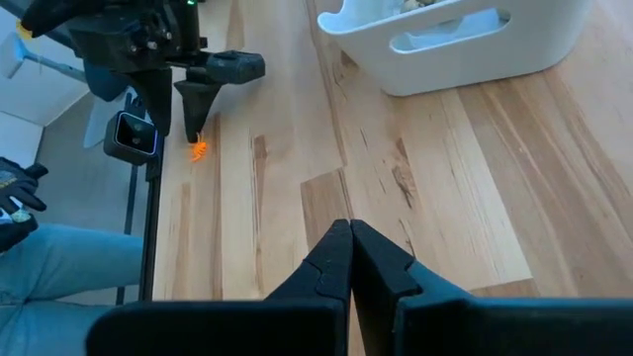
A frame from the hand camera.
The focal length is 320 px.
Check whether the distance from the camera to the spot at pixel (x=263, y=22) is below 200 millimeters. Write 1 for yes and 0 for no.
0
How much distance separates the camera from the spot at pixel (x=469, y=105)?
around 209 millimeters
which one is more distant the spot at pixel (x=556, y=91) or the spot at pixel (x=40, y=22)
the spot at pixel (x=40, y=22)
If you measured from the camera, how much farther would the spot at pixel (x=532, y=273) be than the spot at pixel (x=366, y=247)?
around 82 millimeters
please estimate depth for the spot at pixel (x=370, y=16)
around 246 millimeters
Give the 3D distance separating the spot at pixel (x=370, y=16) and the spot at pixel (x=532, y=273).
around 205 millimeters
